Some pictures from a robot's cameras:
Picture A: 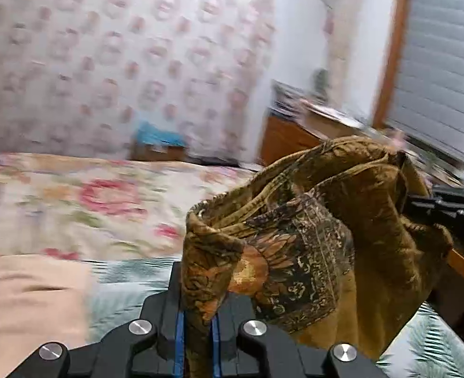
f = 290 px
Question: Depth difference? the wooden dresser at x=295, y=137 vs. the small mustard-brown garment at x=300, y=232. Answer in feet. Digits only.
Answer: 6

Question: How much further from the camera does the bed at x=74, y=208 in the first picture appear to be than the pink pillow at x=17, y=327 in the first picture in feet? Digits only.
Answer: 2

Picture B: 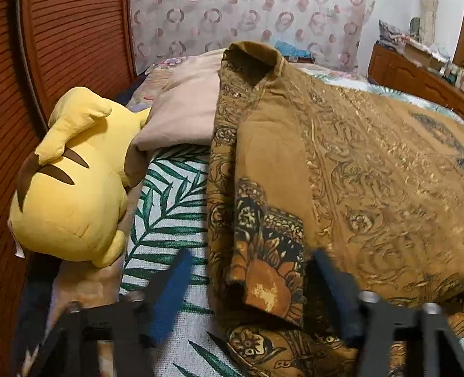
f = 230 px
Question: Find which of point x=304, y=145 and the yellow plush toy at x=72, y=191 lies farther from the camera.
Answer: yellow plush toy at x=72, y=191

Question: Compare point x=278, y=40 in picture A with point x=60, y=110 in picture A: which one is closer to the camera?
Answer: point x=60, y=110 in picture A

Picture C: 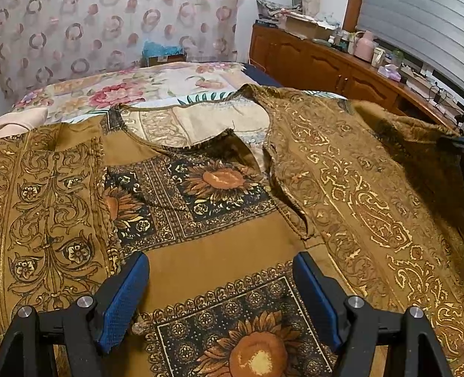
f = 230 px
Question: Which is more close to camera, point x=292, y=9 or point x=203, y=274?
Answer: point x=203, y=274

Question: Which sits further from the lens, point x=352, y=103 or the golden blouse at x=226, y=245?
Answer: point x=352, y=103

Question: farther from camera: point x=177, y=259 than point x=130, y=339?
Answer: Yep

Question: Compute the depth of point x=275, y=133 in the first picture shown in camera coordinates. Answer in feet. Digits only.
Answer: 7

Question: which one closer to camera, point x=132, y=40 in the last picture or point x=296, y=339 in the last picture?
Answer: point x=296, y=339 in the last picture

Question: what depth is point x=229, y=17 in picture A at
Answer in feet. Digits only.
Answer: 6

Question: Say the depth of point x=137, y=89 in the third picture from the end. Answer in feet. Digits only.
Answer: 6

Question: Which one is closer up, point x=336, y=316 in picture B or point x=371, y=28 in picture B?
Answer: point x=336, y=316 in picture B

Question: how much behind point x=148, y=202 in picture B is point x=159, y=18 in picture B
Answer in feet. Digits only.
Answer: 4

